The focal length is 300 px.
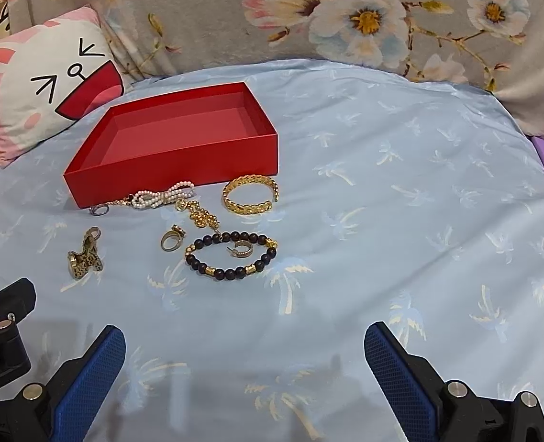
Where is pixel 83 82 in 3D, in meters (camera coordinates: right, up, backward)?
(-0.408, 0.322, -0.514)

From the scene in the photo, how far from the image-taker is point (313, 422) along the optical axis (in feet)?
0.47

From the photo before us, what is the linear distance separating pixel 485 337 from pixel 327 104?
436 millimetres

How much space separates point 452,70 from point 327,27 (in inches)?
12.02

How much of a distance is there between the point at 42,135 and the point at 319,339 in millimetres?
658

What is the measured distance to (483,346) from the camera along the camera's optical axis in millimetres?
169

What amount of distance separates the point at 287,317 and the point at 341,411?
0.08 metres

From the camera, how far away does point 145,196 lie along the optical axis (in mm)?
301

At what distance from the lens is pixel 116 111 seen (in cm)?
44.9

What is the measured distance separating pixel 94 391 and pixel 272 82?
0.60 meters

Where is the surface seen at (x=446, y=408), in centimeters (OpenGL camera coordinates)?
(5.0, -5.0, -6.0)

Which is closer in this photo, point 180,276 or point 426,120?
point 180,276

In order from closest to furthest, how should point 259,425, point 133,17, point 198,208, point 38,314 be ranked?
point 259,425, point 38,314, point 198,208, point 133,17

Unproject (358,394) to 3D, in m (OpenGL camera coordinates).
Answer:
(0.055, -0.104, -0.154)

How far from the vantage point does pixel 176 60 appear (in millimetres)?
639

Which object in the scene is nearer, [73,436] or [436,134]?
[73,436]

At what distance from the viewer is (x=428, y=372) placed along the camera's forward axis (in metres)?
0.07

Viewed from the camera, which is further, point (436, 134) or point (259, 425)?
point (436, 134)

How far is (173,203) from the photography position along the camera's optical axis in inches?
11.83

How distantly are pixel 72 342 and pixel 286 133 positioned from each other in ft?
1.22

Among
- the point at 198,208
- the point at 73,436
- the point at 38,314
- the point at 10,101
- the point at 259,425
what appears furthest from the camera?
the point at 10,101

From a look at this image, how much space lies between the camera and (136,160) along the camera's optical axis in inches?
11.07

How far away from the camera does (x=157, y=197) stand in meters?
0.29
